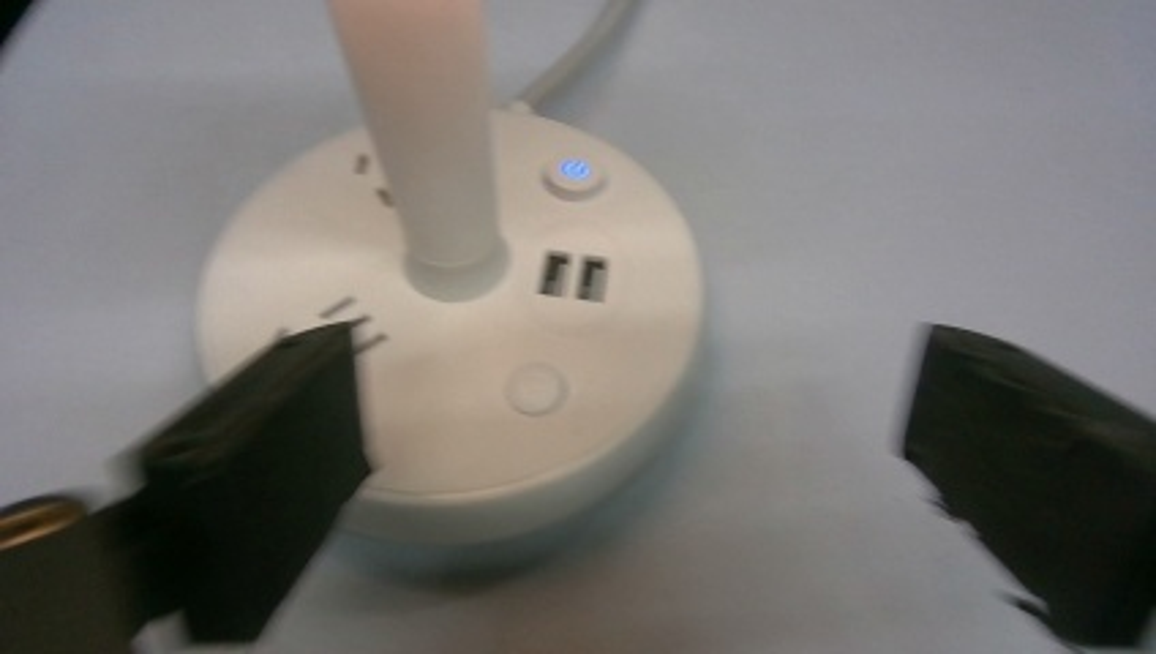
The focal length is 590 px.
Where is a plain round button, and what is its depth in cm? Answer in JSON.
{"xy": [535, 391], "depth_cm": 12.3}
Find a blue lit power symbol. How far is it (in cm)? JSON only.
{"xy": [573, 173], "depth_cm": 15.5}
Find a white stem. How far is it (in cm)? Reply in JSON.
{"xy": [429, 134], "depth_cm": 10.1}
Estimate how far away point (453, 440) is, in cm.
11.6
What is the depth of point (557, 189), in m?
0.15
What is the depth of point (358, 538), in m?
0.13
